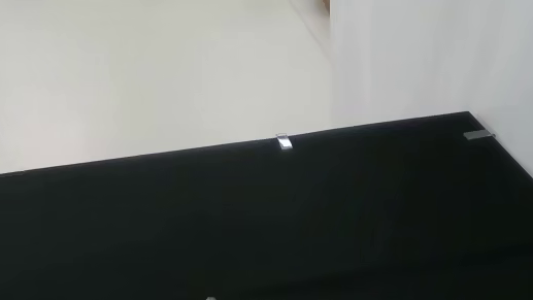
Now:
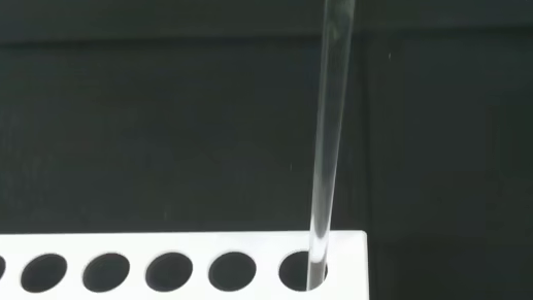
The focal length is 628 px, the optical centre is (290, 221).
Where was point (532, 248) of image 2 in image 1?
out of view
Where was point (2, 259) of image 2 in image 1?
out of view
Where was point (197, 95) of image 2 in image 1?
out of view
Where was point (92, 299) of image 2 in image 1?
out of view
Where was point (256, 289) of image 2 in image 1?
out of view
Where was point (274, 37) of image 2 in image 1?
out of view
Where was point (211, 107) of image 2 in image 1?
out of view
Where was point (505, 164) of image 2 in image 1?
out of view
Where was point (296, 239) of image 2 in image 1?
out of view
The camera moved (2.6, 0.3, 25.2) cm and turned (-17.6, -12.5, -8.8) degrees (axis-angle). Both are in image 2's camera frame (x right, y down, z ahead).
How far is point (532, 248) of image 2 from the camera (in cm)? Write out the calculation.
In image 1: out of view, so can't triangulate
Depth by eye ≈ 37.5 cm
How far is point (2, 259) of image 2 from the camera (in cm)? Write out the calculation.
In image 1: out of view, so can't triangulate
Depth by eye ≈ 29.5 cm
